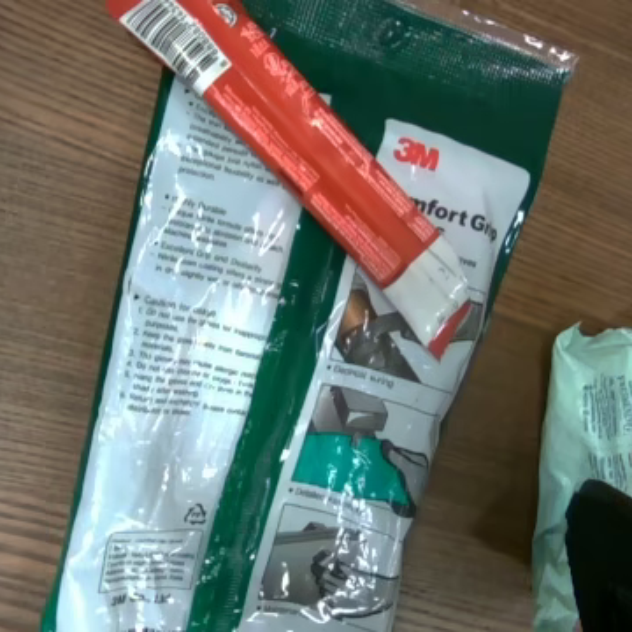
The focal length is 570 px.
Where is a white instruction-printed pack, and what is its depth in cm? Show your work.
Pixel: (276, 394)
Edge pixels: (119, 290), (464, 373)
Apparent span = √((464 - 119)² + (373 - 290)²) = 355 px
Physical span ≈ 12.4 cm
Depth = focal length × physical span / apparent span = 570 × 12.4 / 355 = 19.9 cm
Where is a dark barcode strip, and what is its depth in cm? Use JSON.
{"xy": [183, 44], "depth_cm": 16.9}
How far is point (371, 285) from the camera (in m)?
0.197
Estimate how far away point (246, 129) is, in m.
0.175
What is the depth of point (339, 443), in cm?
20.5
